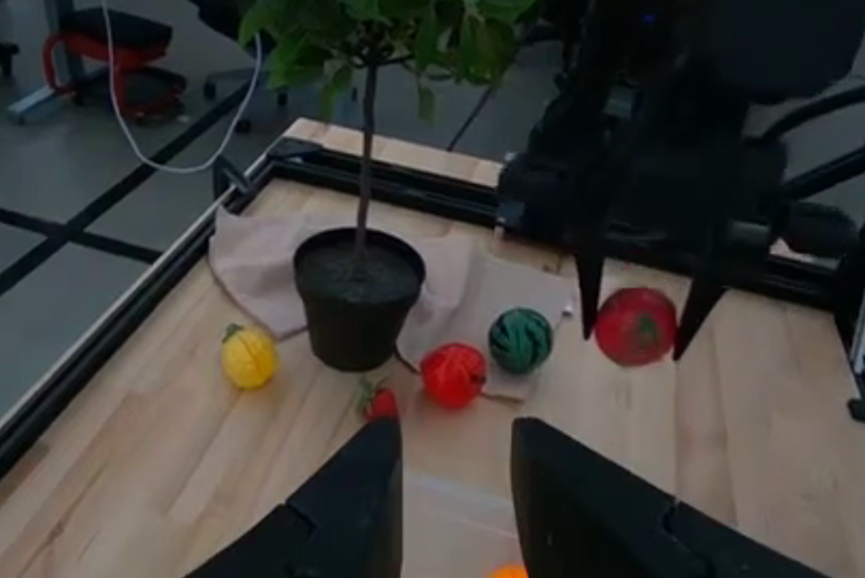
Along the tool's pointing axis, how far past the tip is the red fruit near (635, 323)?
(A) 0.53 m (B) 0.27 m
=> B
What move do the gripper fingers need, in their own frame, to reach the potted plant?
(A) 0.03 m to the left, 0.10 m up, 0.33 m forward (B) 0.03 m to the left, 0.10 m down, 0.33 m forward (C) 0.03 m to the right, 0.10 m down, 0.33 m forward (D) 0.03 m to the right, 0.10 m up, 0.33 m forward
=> A
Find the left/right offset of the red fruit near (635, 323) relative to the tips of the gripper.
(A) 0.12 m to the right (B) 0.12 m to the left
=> A
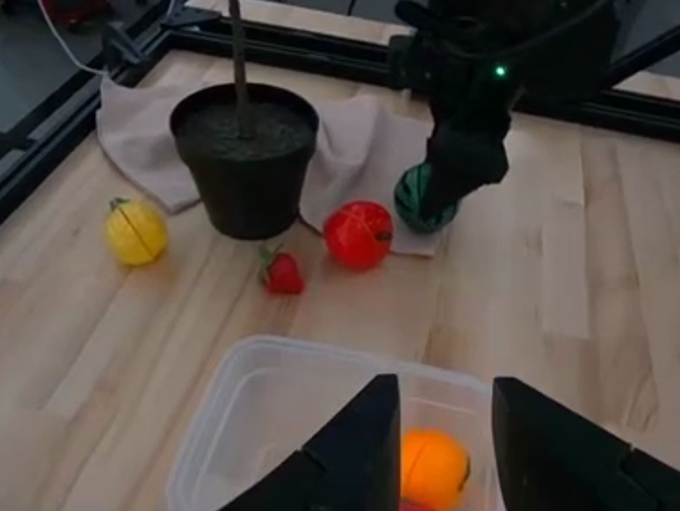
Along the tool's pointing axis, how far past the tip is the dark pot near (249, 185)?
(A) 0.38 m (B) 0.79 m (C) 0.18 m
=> A
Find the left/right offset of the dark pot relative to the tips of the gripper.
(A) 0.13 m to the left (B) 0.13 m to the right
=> A
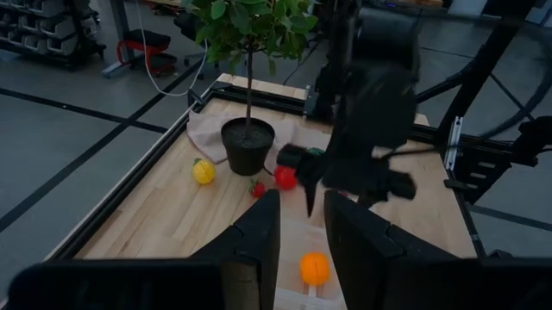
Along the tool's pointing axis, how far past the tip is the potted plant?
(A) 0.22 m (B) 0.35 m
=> B
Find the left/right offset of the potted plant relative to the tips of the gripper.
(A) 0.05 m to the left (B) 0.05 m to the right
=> A
